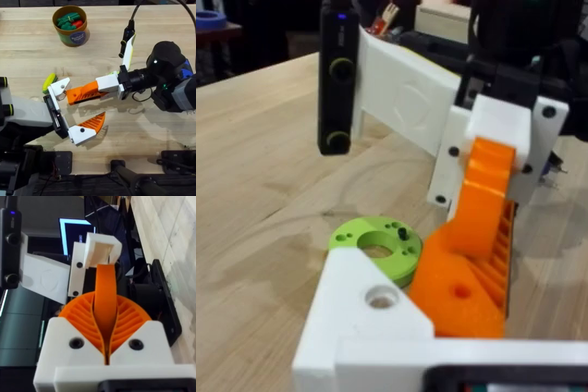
[request] How far does the camera sit from the holder at x=402, y=261? Answer in millimetres.
[reply] approximately 358 mm
[request] I'm checking: point x=270, y=257 further than 500 mm from the camera? True or false?
[reply] false
[request] what depth is point x=511, y=350 at
Answer in millimetres.
[reply] approximately 68 mm
[request] Checking: how far is point x=219, y=363 from my camera right now? Answer in millimetres.
[reply] approximately 292 mm
[request] Which object has the greater depth, point x=560, y=229 or point x=268, y=365?
[reply] point x=560, y=229
